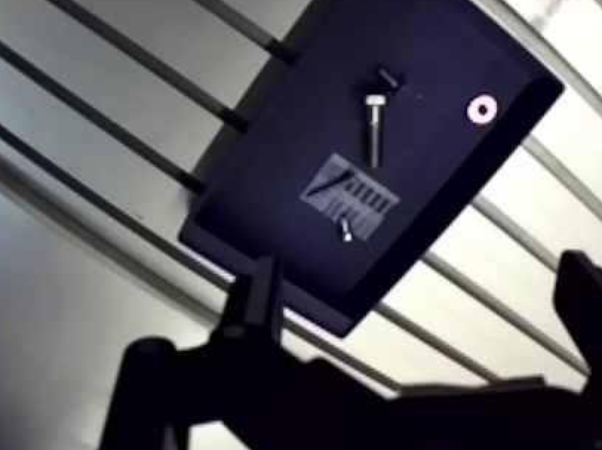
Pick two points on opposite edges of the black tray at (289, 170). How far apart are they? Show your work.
Physical size ≈ 12.7 cm
Edges: (281, 86), (458, 213)
Size in the image = √((458 - 281)² + (213 - 86)²) = 218 px
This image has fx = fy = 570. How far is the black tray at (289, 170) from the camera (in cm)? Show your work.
Depth = focal length · physical size / size in the image = 570 · 12.7 / 218 = 33.2 cm
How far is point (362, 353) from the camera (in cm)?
40.4
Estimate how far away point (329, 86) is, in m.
0.318
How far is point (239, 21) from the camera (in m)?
0.316
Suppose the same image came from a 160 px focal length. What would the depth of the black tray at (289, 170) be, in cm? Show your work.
Depth = focal length · physical size / size in the image = 160 · 12.7 / 218 = 9.3 cm
